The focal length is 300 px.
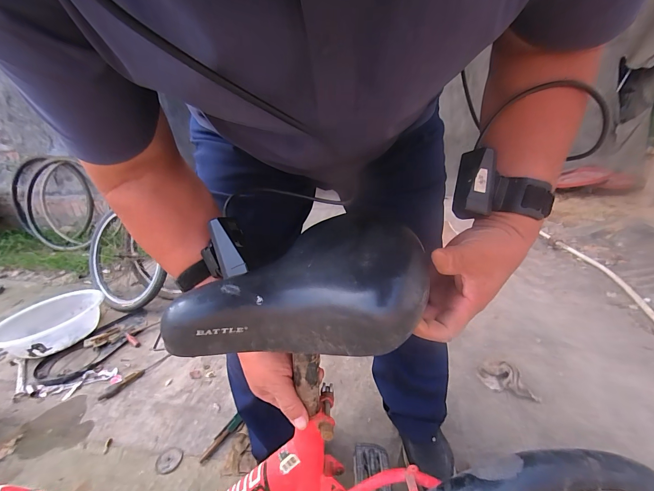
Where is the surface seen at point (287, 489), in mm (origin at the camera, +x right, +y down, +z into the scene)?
(-50, 304, 376)

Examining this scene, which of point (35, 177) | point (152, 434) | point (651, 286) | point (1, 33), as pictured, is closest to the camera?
point (1, 33)

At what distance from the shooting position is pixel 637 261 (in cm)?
124.5

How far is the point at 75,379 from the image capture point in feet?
3.149

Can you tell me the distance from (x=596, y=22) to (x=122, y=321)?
1474 millimetres

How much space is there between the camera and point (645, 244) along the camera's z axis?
131.3 cm

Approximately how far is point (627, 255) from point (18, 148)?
3242 mm

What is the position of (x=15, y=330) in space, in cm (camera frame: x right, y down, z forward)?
(-108.8, 29.5, 105.5)

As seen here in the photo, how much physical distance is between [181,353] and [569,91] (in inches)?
16.42

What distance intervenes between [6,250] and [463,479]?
244.6cm

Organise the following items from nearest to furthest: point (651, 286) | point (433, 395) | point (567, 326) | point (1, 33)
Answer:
1. point (1, 33)
2. point (433, 395)
3. point (567, 326)
4. point (651, 286)

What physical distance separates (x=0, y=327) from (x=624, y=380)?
75.52 inches

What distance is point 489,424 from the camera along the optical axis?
0.727 metres

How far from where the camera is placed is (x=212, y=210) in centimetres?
34.9

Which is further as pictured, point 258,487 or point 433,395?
point 433,395

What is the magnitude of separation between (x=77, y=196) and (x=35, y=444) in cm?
170.5

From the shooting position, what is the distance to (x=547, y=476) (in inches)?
15.28

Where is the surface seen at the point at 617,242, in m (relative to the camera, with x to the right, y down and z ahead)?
(1.324, -0.012, 1.376)

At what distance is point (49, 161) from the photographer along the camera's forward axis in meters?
1.944

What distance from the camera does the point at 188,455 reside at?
0.719 m

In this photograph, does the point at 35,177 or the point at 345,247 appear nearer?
the point at 345,247

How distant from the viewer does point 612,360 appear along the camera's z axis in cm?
83.4

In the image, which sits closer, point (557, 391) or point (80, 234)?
point (557, 391)
